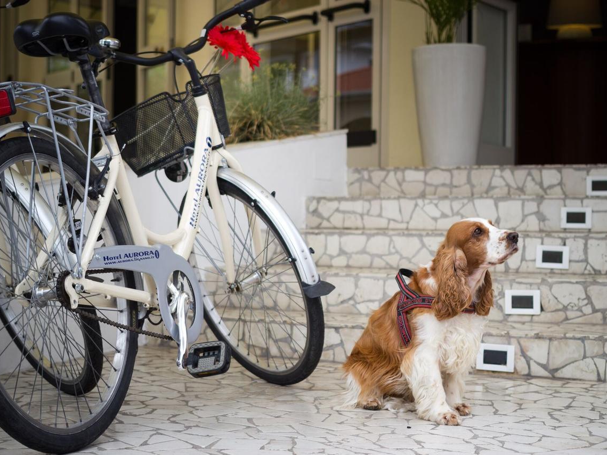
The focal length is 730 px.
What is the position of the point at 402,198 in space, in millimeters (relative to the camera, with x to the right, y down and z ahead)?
(557, -160, 4126)

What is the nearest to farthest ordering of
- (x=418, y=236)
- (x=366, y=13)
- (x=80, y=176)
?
(x=80, y=176) → (x=418, y=236) → (x=366, y=13)

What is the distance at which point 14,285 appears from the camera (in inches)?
87.5

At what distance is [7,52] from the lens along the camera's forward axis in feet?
28.2

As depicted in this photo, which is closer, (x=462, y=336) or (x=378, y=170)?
(x=462, y=336)

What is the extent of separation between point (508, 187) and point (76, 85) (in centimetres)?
507

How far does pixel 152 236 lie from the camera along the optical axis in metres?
2.23

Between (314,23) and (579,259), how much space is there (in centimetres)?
337

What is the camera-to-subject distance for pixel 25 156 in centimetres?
187

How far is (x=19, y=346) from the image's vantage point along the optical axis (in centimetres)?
254

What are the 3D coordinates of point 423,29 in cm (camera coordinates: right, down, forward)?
(92, -152, 563)

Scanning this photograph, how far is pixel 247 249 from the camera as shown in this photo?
274 cm

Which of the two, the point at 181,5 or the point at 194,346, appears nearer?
the point at 194,346

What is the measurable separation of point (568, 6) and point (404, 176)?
3653 mm

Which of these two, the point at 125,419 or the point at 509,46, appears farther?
the point at 509,46

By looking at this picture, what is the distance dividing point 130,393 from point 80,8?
22.6ft

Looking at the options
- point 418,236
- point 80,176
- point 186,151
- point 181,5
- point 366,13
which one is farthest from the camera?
point 181,5

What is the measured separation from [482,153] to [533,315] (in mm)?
2750

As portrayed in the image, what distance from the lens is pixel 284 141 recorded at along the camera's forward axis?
4263 millimetres

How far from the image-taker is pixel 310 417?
92.6 inches

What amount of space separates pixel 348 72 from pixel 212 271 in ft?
10.6

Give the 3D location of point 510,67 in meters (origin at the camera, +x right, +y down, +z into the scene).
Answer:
(1.72, -1.33, 6.09)

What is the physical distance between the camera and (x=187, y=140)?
8.04 ft
